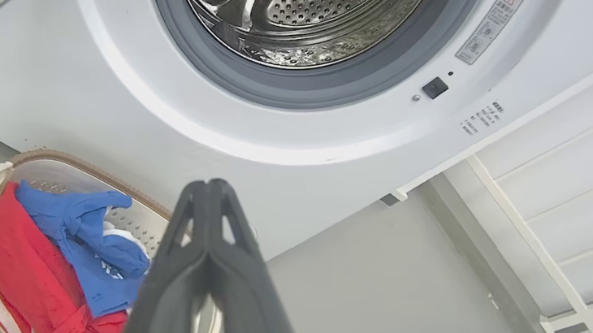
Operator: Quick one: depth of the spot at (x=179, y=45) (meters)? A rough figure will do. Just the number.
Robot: 0.45
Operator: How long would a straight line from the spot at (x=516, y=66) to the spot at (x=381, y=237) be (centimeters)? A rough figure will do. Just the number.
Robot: 91
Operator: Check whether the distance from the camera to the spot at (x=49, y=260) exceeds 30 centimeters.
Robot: Yes.
